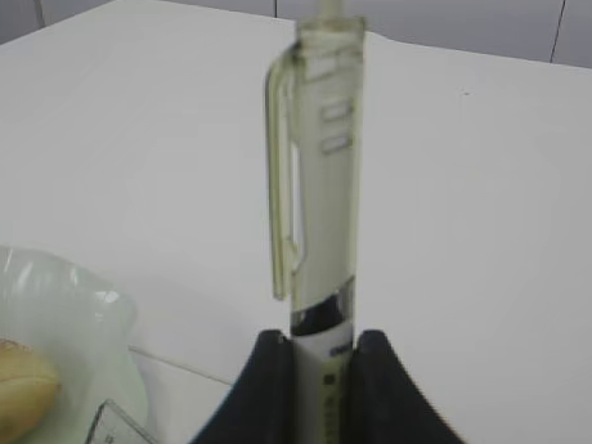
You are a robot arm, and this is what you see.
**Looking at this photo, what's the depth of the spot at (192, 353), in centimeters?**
The spot at (192, 353) sits about 36 centimeters away.

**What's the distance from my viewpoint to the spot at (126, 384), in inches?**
Approximately 11 inches.

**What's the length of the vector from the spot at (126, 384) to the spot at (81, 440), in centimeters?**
roughly 4 centimeters

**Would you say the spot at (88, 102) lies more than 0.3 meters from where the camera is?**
yes

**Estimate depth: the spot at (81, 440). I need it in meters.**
0.30 meters, roughly.

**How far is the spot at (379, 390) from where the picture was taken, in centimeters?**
That's 9 centimeters.

